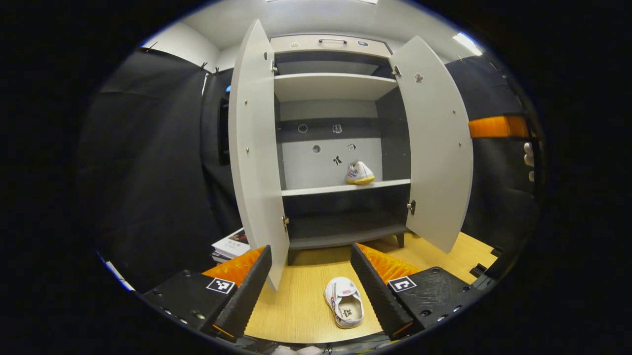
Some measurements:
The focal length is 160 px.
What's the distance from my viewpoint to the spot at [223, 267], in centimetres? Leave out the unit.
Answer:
9
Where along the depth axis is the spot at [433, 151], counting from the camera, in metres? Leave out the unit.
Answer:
0.38
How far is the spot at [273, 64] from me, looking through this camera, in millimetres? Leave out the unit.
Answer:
398
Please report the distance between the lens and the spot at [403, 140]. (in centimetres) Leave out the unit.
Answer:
53
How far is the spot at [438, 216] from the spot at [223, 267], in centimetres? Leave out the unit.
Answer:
52
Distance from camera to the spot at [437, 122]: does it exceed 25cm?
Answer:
yes
